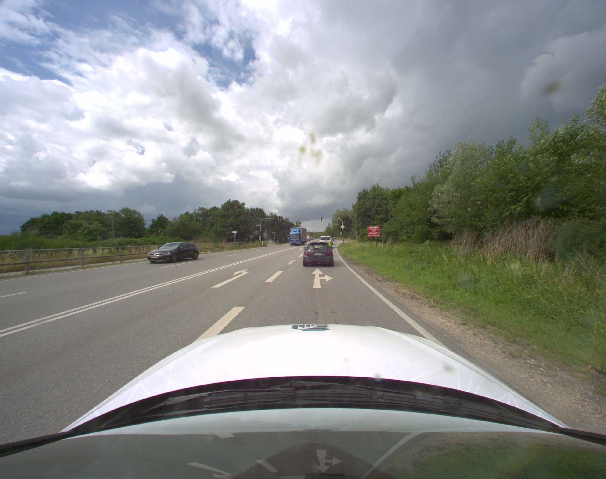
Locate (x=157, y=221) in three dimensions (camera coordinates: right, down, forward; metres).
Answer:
(-51.81, -5.77, 78.47)

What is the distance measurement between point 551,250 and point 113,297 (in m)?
13.7

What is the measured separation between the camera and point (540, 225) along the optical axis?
9122 mm

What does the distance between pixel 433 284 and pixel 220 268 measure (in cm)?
1010

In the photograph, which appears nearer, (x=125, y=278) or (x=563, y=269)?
(x=563, y=269)

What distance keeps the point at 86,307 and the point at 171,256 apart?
37.9 feet

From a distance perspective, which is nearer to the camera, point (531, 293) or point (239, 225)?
point (531, 293)

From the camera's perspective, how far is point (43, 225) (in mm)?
78275

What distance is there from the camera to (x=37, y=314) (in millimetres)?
4858

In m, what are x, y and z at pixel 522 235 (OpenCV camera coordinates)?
(7.98, -0.09, 8.40)

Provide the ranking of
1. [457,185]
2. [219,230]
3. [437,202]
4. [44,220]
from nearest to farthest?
[457,185]
[437,202]
[219,230]
[44,220]

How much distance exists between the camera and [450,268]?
7602mm

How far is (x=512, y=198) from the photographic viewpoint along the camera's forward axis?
9671mm

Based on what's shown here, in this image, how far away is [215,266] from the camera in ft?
43.7

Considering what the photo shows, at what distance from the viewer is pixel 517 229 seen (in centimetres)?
969

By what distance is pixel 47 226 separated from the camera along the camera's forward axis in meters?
78.8

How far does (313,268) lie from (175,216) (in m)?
38.3

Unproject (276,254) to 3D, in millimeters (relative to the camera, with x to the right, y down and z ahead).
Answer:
(-3140, 1659, 22952)

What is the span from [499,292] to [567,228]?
4.27 metres

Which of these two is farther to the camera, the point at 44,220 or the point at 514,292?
the point at 44,220

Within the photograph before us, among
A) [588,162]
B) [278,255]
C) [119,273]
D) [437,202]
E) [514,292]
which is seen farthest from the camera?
[278,255]

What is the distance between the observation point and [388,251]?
16.3m

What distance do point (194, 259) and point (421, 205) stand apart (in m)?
19.1
